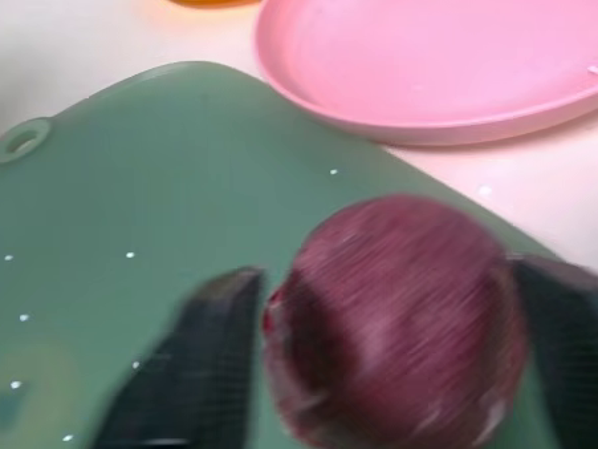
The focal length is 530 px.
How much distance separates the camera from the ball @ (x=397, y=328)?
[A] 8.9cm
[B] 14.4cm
[A]
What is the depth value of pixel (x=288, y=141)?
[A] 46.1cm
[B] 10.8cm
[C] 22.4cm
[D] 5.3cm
[C]
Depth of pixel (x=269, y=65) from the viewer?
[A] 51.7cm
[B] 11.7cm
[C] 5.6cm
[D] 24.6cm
[D]
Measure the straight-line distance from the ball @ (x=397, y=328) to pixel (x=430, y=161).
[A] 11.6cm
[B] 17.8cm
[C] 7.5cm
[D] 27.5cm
[A]
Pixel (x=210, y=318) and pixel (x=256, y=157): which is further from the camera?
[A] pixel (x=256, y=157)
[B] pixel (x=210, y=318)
[A]
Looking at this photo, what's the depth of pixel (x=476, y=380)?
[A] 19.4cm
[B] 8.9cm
[B]
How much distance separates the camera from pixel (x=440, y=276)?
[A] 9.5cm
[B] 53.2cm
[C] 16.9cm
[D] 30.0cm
[A]
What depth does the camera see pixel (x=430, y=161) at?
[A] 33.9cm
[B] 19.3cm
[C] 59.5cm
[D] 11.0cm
[B]
